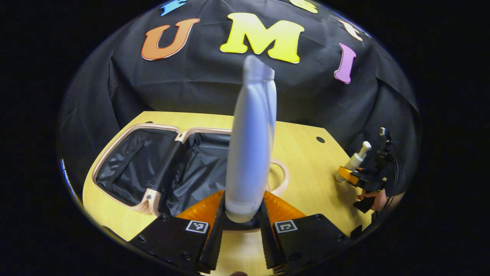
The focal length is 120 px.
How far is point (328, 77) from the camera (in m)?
0.400
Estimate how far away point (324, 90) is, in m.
0.454
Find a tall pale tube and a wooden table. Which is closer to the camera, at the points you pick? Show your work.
Tall pale tube: pixel (250, 141), depth ≈ 8.0 cm
Wooden table: pixel (306, 168), depth ≈ 35.9 cm
Depths: 8.0 < 35.9
Closer to the camera: tall pale tube
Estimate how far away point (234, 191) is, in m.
0.091
